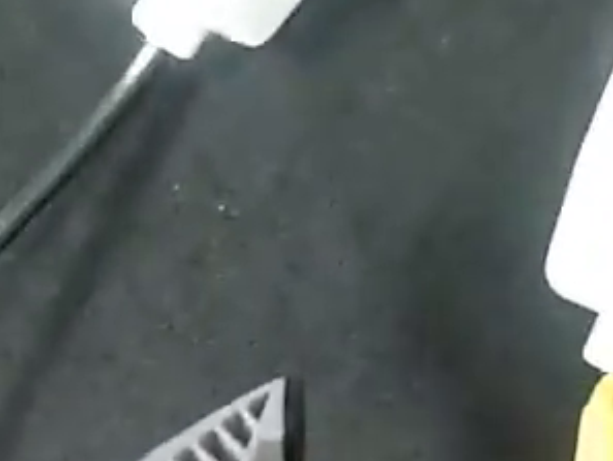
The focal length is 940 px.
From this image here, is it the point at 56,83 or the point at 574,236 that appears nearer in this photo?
the point at 574,236

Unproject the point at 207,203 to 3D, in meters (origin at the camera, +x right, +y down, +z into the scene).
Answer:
(-0.017, -0.004, 0.158)

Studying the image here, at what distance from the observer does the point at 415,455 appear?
14.3cm

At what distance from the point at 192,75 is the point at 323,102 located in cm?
2.4

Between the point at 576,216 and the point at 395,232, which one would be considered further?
the point at 395,232

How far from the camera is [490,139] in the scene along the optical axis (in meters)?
0.139

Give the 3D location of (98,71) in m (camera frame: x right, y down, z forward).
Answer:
(-0.036, -0.028, 0.167)

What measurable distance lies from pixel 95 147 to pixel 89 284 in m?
0.024

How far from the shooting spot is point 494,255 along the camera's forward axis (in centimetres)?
13.8

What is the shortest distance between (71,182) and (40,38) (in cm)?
2.7

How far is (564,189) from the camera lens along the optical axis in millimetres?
135

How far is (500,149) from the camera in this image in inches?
5.45

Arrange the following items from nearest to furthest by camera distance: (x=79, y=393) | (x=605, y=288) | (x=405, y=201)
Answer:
(x=605, y=288)
(x=405, y=201)
(x=79, y=393)

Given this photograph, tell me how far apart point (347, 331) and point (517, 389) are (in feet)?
0.091

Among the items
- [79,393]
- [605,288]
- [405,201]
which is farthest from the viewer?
[79,393]

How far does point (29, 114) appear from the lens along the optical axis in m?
0.172

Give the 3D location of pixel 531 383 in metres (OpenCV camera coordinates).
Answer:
(0.033, 0.022, 0.136)

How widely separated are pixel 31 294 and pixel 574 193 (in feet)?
0.333

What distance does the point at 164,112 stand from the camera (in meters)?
0.162

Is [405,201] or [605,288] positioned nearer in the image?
[605,288]

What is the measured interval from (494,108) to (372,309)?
0.117 feet

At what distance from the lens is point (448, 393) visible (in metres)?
0.141

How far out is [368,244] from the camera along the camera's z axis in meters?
0.146
